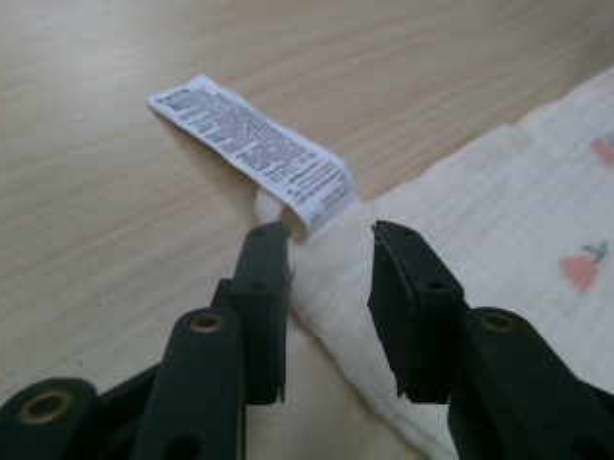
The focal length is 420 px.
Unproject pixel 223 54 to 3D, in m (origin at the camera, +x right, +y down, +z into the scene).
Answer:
(-0.038, -0.080, 0.187)

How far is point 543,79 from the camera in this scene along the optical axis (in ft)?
0.816

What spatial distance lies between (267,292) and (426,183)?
12.0 cm

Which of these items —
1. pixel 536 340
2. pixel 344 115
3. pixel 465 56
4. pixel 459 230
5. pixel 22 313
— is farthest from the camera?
pixel 465 56

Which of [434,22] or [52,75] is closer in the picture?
[52,75]

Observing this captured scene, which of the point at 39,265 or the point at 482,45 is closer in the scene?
the point at 39,265

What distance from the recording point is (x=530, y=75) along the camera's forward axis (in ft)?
0.808

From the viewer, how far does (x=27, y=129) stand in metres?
0.139

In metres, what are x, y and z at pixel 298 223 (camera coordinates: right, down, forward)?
(-0.003, -0.002, 0.131)

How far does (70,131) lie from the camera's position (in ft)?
0.468

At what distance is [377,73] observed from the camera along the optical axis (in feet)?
0.685

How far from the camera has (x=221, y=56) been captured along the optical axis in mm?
186

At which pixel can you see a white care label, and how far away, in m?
(258, 148), 0.153 m

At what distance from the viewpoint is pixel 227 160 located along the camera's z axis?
0.487ft

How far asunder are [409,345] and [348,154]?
0.362 feet

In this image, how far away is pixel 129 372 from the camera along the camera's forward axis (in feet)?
0.352

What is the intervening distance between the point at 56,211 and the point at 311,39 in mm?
149

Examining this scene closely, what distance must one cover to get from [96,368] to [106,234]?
41mm
